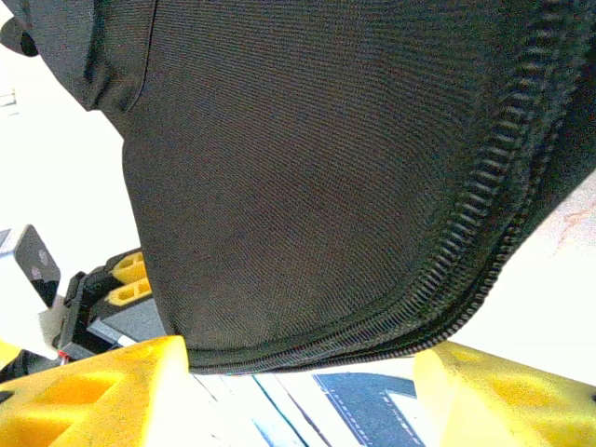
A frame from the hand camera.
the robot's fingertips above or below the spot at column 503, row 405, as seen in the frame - above
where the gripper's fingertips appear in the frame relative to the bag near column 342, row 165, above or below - below
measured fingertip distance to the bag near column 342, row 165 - 0.051 meters
